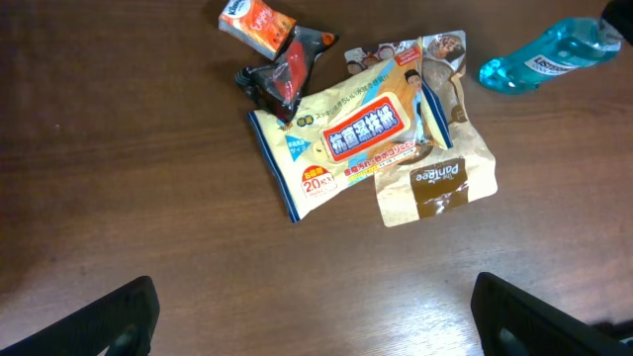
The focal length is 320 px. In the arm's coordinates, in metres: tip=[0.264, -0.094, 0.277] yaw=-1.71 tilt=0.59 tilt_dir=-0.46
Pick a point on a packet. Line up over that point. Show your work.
Packet: at (260, 26)
Where the gripper would land: (265, 230)
Error right in the picture ≈ -0.013 m
Error up in the picture ≈ 0.229 m
Picture right, in the arm's axes = (cos(yaw), sin(yaw)) = (cos(-1.71), sin(-1.71)) = (-0.139, -0.990)
Picture up, in the arm's axes = (-sin(yaw), cos(yaw)) = (0.990, -0.139)
Move = error right × picture right + error up × picture up = -0.013 × (-0.139, -0.990) + 0.229 × (0.990, -0.139) = (0.229, -0.019) m
Goal = tip + move = (0.264, -0.094) + (0.229, -0.019) = (0.493, -0.113) m
Length of the move = √(0.229² + (-0.019)²) = 0.230 m
Already lined up (within 0.02 m)? 0.230 ≥ 0.02, so no
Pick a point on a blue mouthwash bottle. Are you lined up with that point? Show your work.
Blue mouthwash bottle: at (579, 44)
Where the gripper would land: (265, 230)
Error right in the picture ≈ 0.309 m
Error up in the picture ≈ 0.198 m
Picture right, in the arm's axes = (cos(yaw), sin(yaw)) = (cos(-1.71), sin(-1.71)) = (-0.139, -0.990)
Picture up, in the arm's axes = (-sin(yaw), cos(yaw)) = (0.990, -0.139)
Move = error right × picture right + error up × picture up = 0.309 × (-0.139, -0.990) + 0.198 × (0.990, -0.139) = (0.153, -0.333) m
Goal = tip + move = (0.264, -0.094) + (0.153, -0.333) = (0.417, -0.427) m
Length of the move = √(0.153² + (-0.333)²) = 0.366 m
Lined up (within 0.02 m)? 0.366 ≥ 0.02, so no
